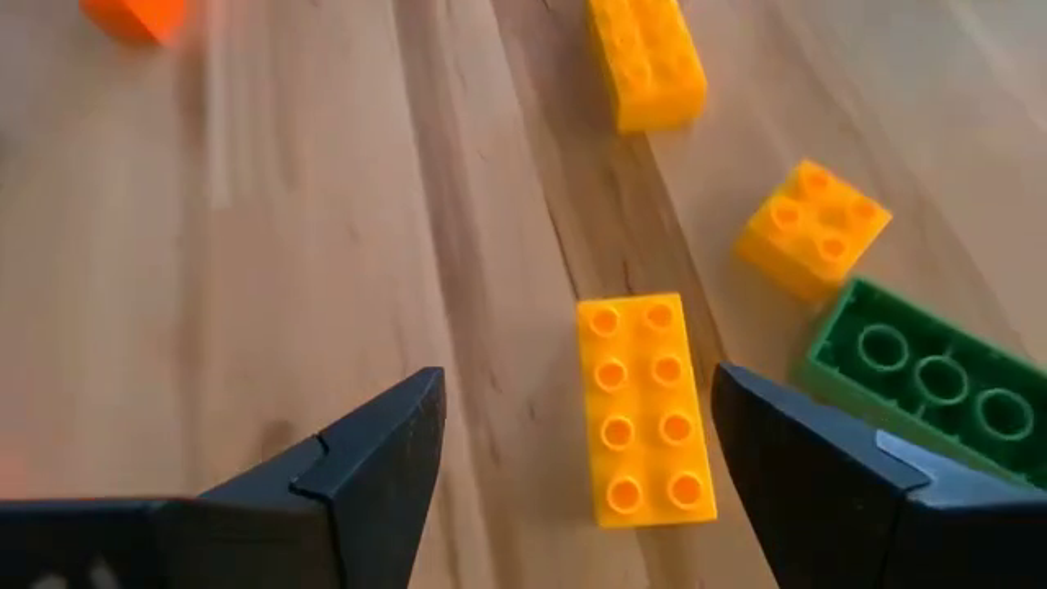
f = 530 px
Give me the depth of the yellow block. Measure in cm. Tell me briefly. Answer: The camera is 14.6cm from the yellow block.
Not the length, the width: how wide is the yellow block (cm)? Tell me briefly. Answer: Maybe 3.1cm.
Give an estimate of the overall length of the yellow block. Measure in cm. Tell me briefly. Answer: That's around 6.3cm.
